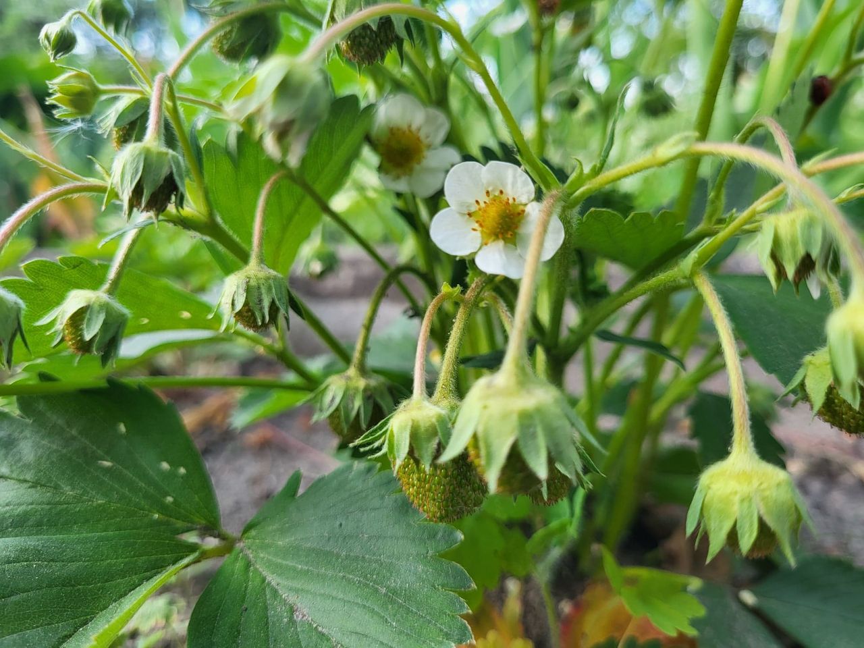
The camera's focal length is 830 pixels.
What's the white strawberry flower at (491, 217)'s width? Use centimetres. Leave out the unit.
2.1
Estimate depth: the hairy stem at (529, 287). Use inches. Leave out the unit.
3.9
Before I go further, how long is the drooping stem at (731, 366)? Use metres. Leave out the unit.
0.025
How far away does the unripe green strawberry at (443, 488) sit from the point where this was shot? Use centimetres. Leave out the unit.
11.7
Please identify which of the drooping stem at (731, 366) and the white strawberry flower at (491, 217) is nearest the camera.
drooping stem
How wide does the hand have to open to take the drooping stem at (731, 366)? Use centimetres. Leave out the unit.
0.2
